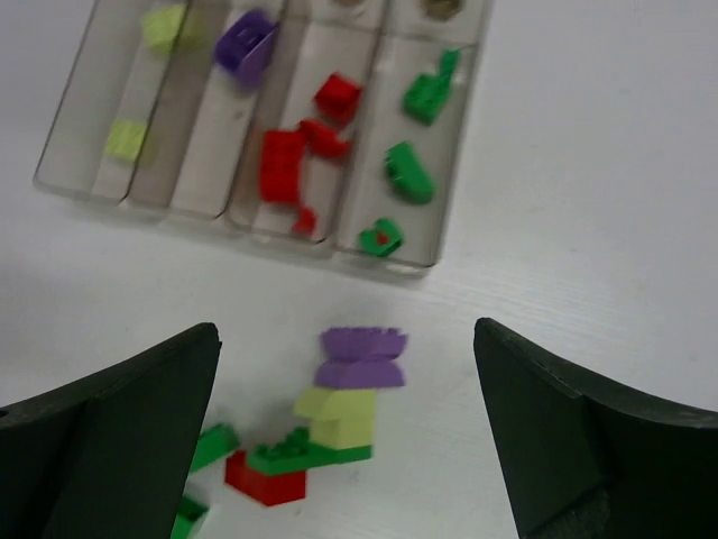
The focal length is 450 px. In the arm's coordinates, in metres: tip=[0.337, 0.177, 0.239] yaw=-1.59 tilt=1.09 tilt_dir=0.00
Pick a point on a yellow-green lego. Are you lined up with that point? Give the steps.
Yellow-green lego: at (320, 403)
Where the gripper would land if it went straight down: (365, 350)
Offset right in the picture ~ -0.030 m
Offset up in the picture ~ -0.035 m
Picture right, in the arm's axes = (cos(yaw), sin(yaw)) = (cos(-1.59), sin(-1.59)) = (-0.019, -1.000)
Picture up, in the arm's axes = (-sin(yaw), cos(yaw)) = (1.000, -0.019)
Move = offset right * picture right + offset up * picture up = -0.030 * (-0.019, -1.000) + (-0.035) * (1.000, -0.019) = (-0.034, 0.031) m
New position = tip + move = (0.337, 0.177) + (-0.034, 0.031) = (0.303, 0.208) m
Distance to move = sqrt((-0.034)**2 + 0.031**2) = 0.046 m
Lined up (within 0.02 m)? 0.046 >= 0.02, so no
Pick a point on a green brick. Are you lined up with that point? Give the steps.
Green brick: at (218, 442)
Where the gripper would land if it went straight down: (365, 350)
Offset right in the picture ~ -0.112 m
Offset up in the picture ~ -0.066 m
Picture right, in the arm's axes = (cos(yaw), sin(yaw)) = (cos(-1.59), sin(-1.59)) = (-0.019, -1.000)
Picture up, in the arm's axes = (-sin(yaw), cos(yaw)) = (1.000, -0.019)
Move = offset right * picture right + offset up * picture up = -0.112 * (-0.019, -1.000) + (-0.066) * (1.000, -0.019) = (-0.064, 0.113) m
New position = tip + move = (0.337, 0.177) + (-0.064, 0.113) = (0.273, 0.290) m
Distance to move = sqrt((-0.064)**2 + 0.113**2) = 0.130 m
Lined up (within 0.02 m)? 0.130 >= 0.02, so no
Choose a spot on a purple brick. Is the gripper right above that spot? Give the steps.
Purple brick: at (242, 51)
Where the gripper would land if it went straight down: (365, 350)
Offset right in the picture ~ -0.099 m
Offset up in the picture ~ 0.246 m
Picture right, in the arm's axes = (cos(yaw), sin(yaw)) = (cos(-1.59), sin(-1.59)) = (-0.019, -1.000)
Picture up, in the arm's axes = (-sin(yaw), cos(yaw)) = (1.000, -0.019)
Move = offset right * picture right + offset up * picture up = -0.099 * (-0.019, -1.000) + 0.246 * (1.000, -0.019) = (0.248, 0.094) m
New position = tip + move = (0.337, 0.177) + (0.248, 0.094) = (0.585, 0.271) m
Distance to move = sqrt(0.248**2 + 0.094**2) = 0.265 m
Lined up (within 0.02 m)? 0.265 >= 0.02, so no
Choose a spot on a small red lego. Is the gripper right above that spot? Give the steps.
Small red lego: at (283, 146)
Where the gripper would land if it went straight down: (365, 350)
Offset right in the picture ~ -0.063 m
Offset up in the picture ~ 0.160 m
Picture right, in the arm's axes = (cos(yaw), sin(yaw)) = (cos(-1.59), sin(-1.59)) = (-0.019, -1.000)
Picture up, in the arm's axes = (-sin(yaw), cos(yaw)) = (1.000, -0.019)
Move = offset right * picture right + offset up * picture up = -0.063 * (-0.019, -1.000) + 0.160 * (1.000, -0.019) = (0.161, 0.060) m
New position = tip + move = (0.337, 0.177) + (0.161, 0.060) = (0.498, 0.237) m
Distance to move = sqrt(0.161**2 + 0.060**2) = 0.172 m
Lined up (within 0.02 m)? 0.172 >= 0.02, so no
